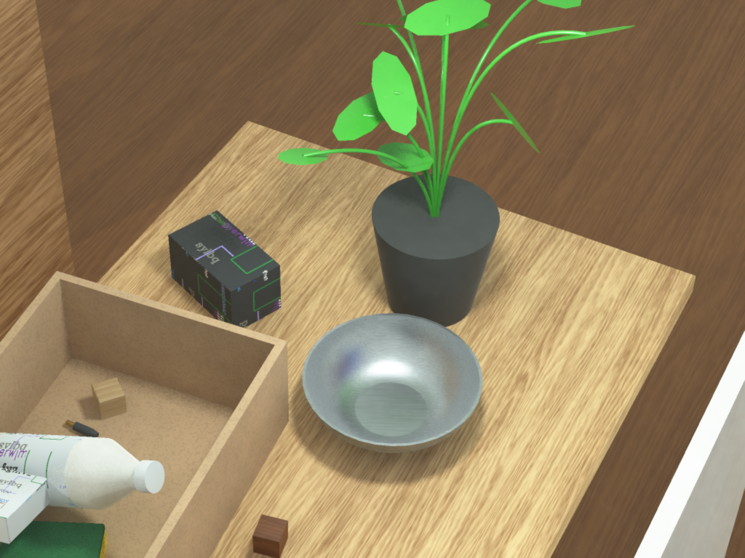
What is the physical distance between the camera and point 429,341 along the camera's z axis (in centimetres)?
172.4

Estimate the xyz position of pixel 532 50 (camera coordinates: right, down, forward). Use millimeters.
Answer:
(374, -536, 3774)

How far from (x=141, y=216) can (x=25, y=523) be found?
1876mm

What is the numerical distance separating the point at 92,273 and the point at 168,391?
1534 mm

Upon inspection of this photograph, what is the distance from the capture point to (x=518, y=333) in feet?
5.850

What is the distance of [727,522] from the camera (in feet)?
6.542

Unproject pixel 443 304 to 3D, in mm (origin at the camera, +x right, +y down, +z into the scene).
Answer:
(77, 27, 1750)

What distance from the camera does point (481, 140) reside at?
138.87 inches

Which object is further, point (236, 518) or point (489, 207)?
point (489, 207)

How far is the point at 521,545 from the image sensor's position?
1.574m

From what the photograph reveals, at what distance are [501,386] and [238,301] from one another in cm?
29.8

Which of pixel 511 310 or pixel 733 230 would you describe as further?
pixel 733 230

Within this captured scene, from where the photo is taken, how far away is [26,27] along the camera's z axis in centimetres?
211.2

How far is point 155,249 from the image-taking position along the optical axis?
186.8 centimetres

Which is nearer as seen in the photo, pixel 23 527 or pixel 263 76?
pixel 23 527

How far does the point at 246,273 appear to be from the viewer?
174.5cm

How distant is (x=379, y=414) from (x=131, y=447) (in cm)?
25.9
